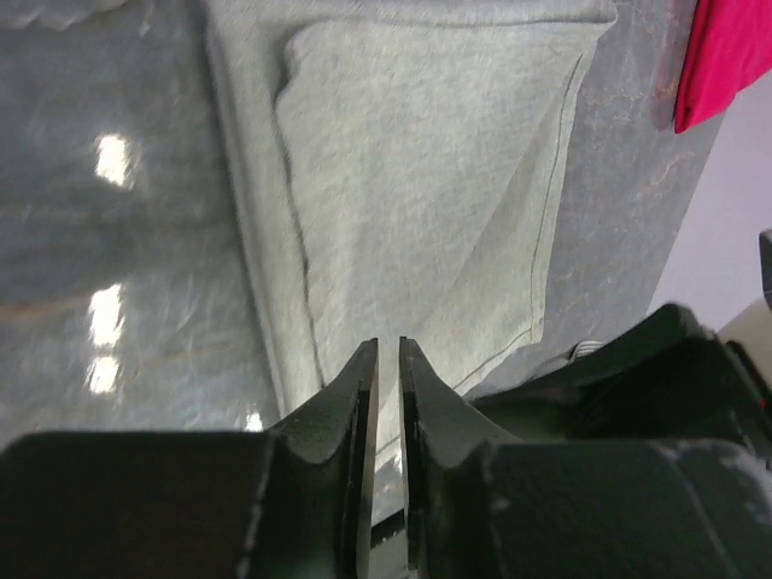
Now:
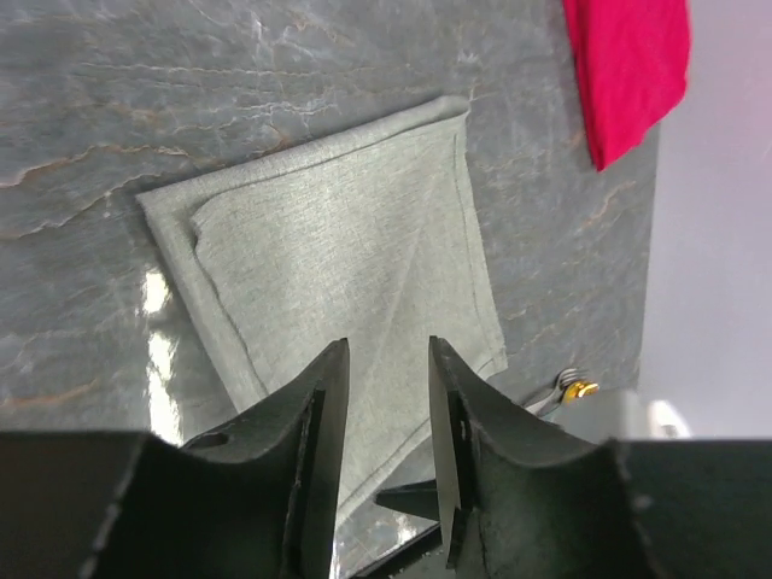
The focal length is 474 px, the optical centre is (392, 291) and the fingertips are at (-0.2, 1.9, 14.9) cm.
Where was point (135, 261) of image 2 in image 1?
[177, 118]
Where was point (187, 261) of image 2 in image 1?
[260, 122]
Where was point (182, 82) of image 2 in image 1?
out of view
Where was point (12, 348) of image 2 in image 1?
out of view
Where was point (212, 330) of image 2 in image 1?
[271, 238]
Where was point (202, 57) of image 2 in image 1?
out of view
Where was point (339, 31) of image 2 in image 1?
out of view
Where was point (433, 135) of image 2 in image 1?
[568, 40]
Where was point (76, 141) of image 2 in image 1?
out of view
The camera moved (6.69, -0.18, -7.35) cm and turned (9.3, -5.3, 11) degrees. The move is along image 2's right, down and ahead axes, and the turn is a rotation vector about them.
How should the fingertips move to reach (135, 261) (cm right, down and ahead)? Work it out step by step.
Match in image 1: (177, 118)
Lens distortion: small
Without the rotation = (177, 118) rotated by (-9.3, 5.3, -11) degrees = (215, 242)
Shift in x = 215 − 135 = 80 px
Pixels from centre = 215 − 392 = -177 px
Depth = (focal length × move right − pixels from centre × move ahead) ÷ shift = (474 × 6.69 − (-177) × (-7.35)) ÷ 80 = (3171.06 − 1300.95) ÷ 80 = 1870.11 ÷ 80 = 23.4 cm
Right of the camera = (x − centre x) × depth ÷ focal length = (135 − 392) × 23.4 ÷ 474 = -12.7 cm
Down from the camera = (y − centre y) × depth ÷ focal length = (261 − 291) × 23.4 ÷ 474 = -1.5 cm
Offset = (right, down, depth) − fingertips = (-12.7, -1.5, 23.4) − (-0.2, 1.9, 14.9) = (-12.5, -3.4, 8.5) cm
Is that point where the fingertips would close? no
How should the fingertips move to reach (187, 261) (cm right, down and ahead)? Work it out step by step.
Match in image 1: (260, 122)
Lens distortion: small
Without the rotation = (260, 122) rotated by (-9.3, 5.3, -11) degrees = (289, 229)
Shift in x = 289 − 187 = 102 px
Pixels from centre = 289 − 392 = -103 px
Depth = (focal length × move right − pixels from centre × move ahead) ÷ shift = (474 × 6.69 − (-103) × (-7.35)) ÷ 102 = (3171.06 − 757.05) ÷ 102 = 2414.01 ÷ 102 = 23.7 cm
Right of the camera = (x − centre x) × depth ÷ focal length = (187 − 392) × 23.7 ÷ 474 = -10.2 cm
Down from the camera = (y − centre y) × depth ÷ focal length = (261 − 291) × 23.7 ÷ 474 = -1.5 cm
Offset = (right, down, depth) − fingertips = (-10.2, -1.5, 23.7) − (-0.2, 1.9, 14.9) = (-10.0, -3.4, 8.8) cm
Is that point where the fingertips would close? no
